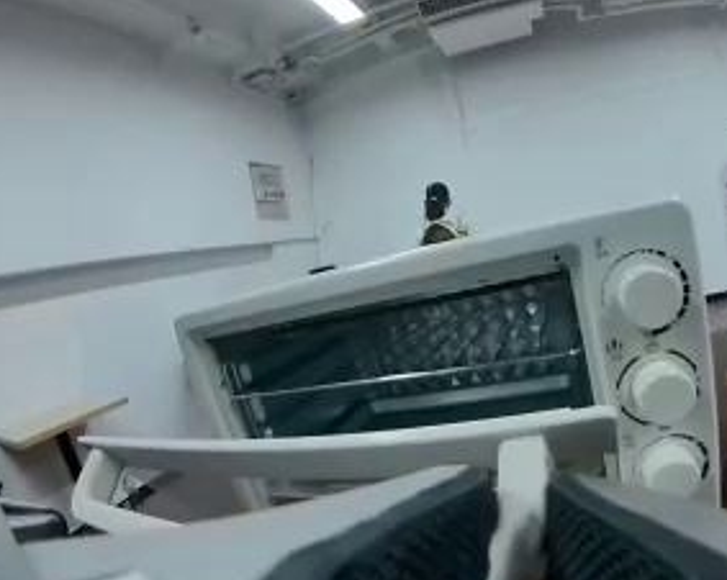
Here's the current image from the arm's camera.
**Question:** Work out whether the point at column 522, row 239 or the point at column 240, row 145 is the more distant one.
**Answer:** the point at column 240, row 145

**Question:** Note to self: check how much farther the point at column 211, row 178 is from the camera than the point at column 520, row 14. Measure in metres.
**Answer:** 0.76 m

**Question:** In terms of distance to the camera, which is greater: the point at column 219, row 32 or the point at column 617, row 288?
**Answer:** the point at column 219, row 32

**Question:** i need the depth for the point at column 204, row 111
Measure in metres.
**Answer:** 3.31 m

